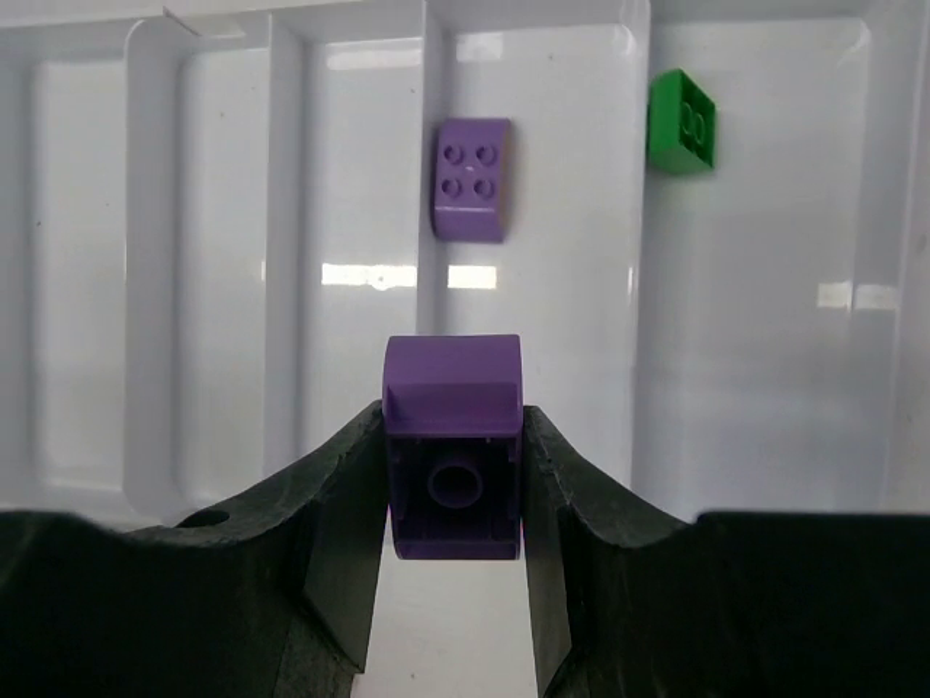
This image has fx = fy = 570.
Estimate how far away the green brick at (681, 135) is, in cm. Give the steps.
Actual size ≈ 4.9 cm
Opposite edges: (681, 70), (681, 175)
Size in pixels = 175 - 70 = 105 px
Distance = focal length · actual size / size in pixels = 570 · 4.9 / 105 = 26.6 cm
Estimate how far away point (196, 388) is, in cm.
33.1
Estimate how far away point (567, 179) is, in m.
0.29
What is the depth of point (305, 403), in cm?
31.8
